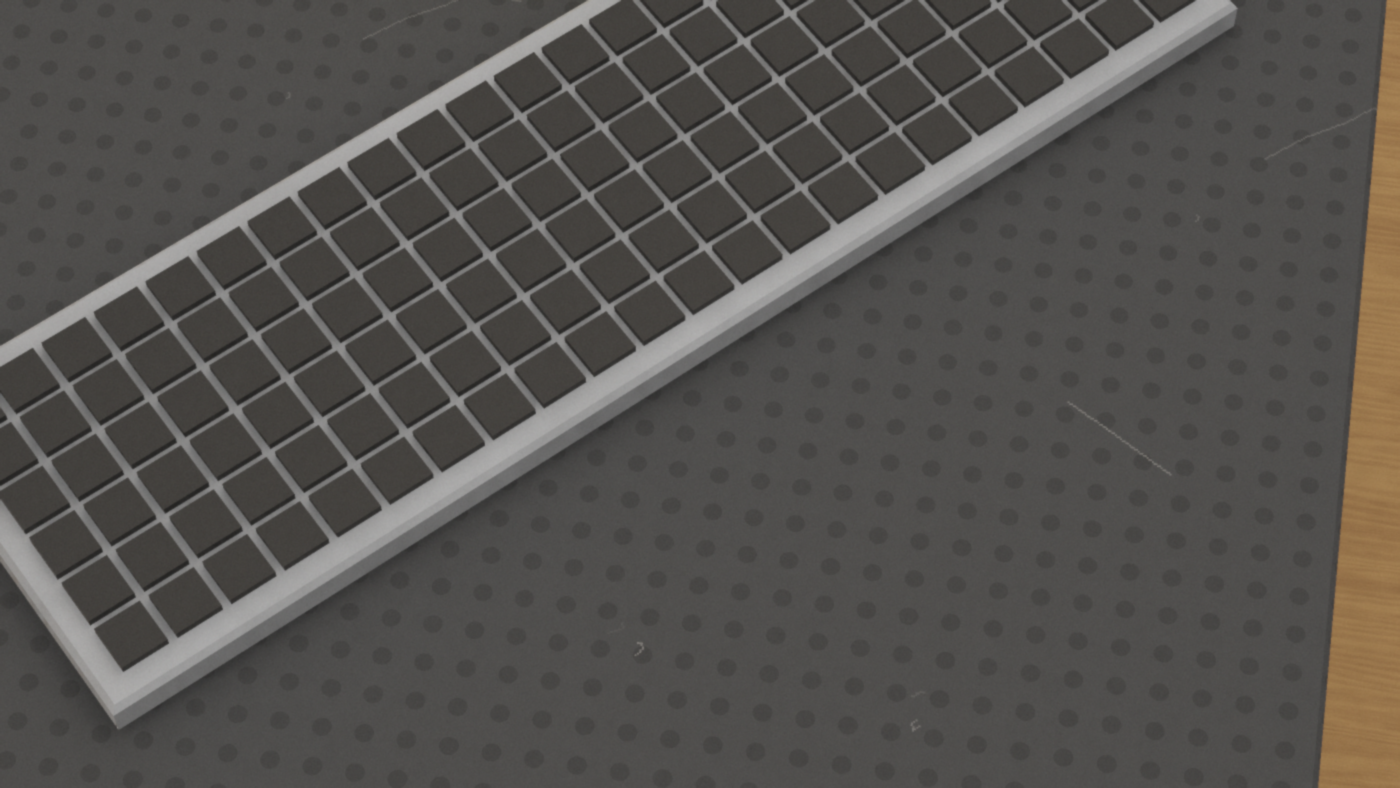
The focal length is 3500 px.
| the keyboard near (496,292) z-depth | 1102 mm |
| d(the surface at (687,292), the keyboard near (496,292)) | 60 mm |
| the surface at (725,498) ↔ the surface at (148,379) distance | 183 mm |
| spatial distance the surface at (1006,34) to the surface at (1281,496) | 182 mm |
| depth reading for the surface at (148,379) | 1087 mm |
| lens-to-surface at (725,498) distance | 1084 mm |
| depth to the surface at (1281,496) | 1082 mm |
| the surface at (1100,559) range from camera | 1072 mm |
